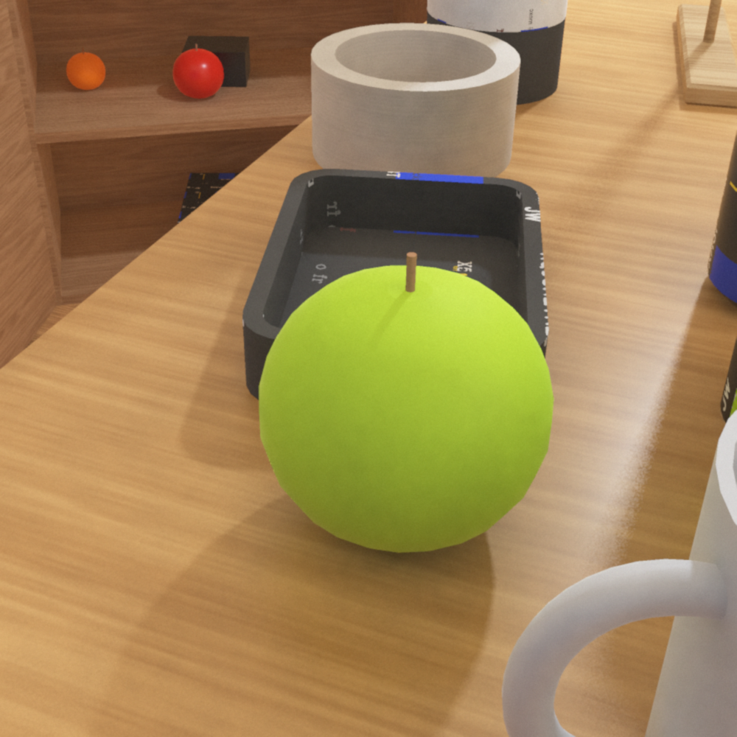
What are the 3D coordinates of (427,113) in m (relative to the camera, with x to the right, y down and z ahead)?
(0.026, -0.112, 0.478)

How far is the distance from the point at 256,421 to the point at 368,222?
137 mm

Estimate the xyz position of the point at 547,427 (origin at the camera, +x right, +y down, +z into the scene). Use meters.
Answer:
(0.046, 0.015, 0.283)

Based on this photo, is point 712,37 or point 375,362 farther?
point 712,37

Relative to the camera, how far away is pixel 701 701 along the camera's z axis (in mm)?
205

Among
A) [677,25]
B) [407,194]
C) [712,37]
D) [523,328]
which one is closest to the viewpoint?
[523,328]

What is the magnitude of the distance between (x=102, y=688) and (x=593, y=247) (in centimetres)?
28.2

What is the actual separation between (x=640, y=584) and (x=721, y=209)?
260 millimetres

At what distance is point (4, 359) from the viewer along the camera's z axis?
1.576 meters

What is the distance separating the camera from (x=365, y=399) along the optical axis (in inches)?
10.28

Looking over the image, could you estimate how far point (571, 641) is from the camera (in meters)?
0.192

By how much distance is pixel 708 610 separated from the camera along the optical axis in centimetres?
19.1

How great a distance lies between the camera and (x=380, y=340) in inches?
10.46

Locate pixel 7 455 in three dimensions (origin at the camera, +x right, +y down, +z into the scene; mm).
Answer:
(-112, 27, 337)

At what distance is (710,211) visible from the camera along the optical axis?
0.489m

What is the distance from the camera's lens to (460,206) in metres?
0.452

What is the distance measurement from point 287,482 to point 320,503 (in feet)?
0.041

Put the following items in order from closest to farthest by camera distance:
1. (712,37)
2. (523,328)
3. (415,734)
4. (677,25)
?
(415,734), (523,328), (712,37), (677,25)

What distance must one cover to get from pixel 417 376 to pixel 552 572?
0.252 ft

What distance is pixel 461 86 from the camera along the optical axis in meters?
0.478

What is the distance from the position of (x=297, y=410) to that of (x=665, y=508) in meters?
0.121

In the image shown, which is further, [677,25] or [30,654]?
[677,25]
